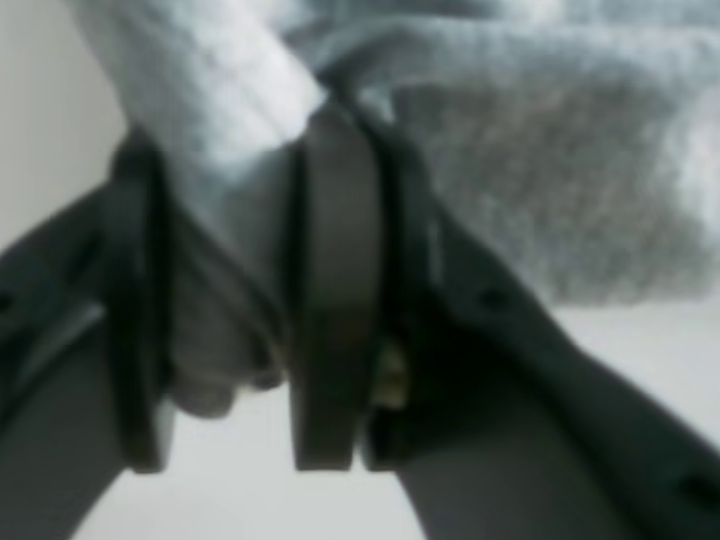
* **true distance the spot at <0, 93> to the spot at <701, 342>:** 4 inches
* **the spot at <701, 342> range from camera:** 5 inches
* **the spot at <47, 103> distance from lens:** 4 inches
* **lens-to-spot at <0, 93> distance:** 4 inches
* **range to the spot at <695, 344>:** 5 inches
